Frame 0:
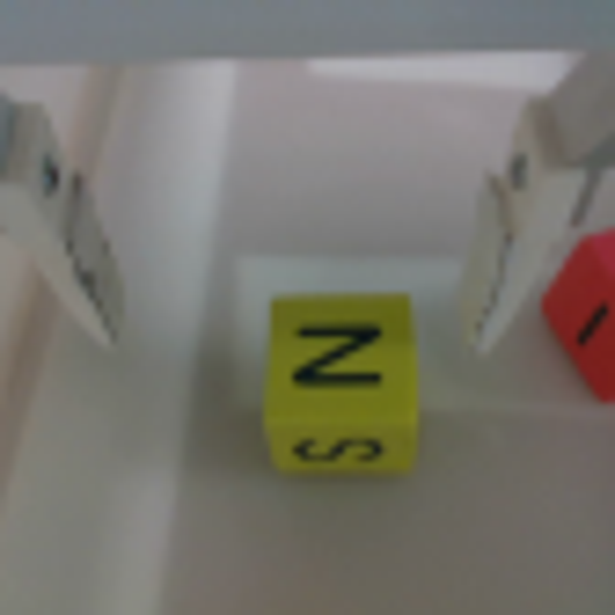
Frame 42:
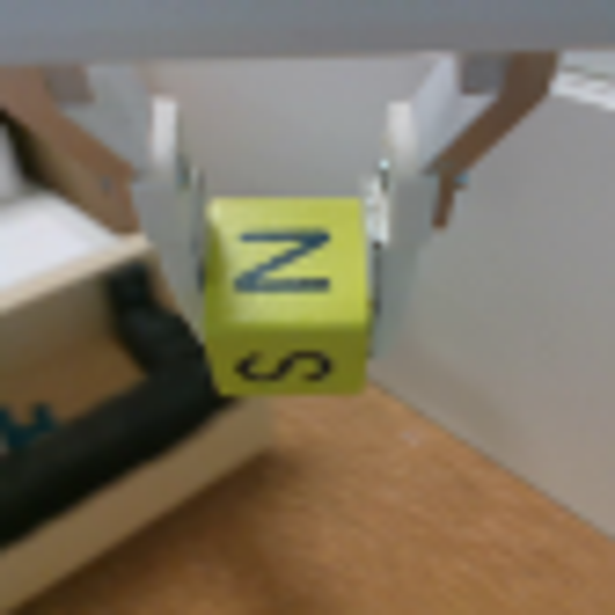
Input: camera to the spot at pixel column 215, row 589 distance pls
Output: 17.4 in.
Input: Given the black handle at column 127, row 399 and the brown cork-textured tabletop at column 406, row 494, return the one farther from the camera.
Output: The brown cork-textured tabletop.
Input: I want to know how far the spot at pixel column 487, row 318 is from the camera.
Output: 17.4 in.
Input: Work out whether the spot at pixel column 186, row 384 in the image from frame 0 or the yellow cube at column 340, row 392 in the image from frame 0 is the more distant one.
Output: The spot at pixel column 186, row 384 in the image from frame 0.
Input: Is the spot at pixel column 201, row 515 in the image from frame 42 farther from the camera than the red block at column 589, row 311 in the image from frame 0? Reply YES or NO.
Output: YES.
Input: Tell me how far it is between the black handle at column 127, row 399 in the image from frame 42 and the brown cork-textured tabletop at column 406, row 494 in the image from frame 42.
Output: 9.1 in.
